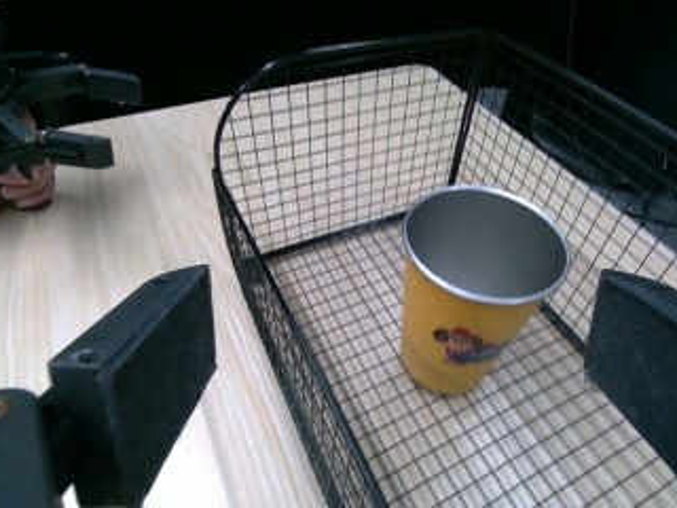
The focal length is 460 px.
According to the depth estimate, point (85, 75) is 385 millimetres from the camera.
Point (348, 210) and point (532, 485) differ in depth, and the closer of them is point (532, 485).
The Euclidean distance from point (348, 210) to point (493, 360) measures 210 millimetres.
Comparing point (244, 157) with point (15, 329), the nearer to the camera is point (15, 329).
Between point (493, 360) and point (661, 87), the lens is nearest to point (493, 360).
